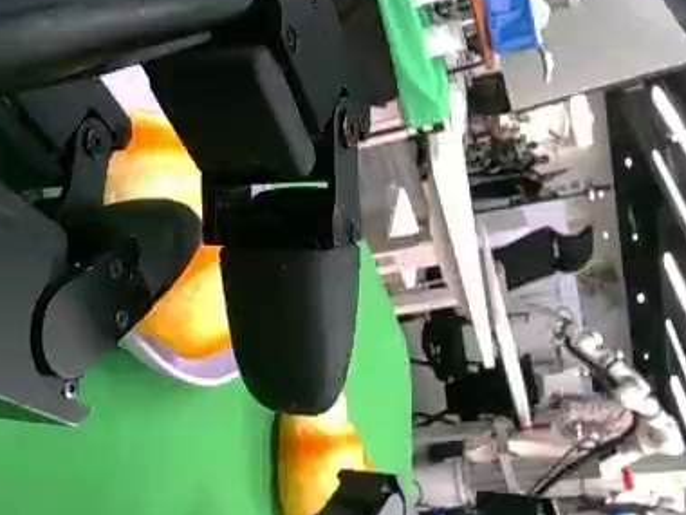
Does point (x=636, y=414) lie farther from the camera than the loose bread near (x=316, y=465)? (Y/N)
Y.
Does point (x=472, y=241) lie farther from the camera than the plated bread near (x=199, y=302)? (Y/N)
Y.
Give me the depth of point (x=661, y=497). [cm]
Roughly 271.8 centimetres from the viewpoint.
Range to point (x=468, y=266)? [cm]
The depth is 160.3 centimetres.
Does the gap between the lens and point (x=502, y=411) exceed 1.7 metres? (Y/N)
Y.
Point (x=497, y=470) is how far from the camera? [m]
Somewhere near 2.820 metres.
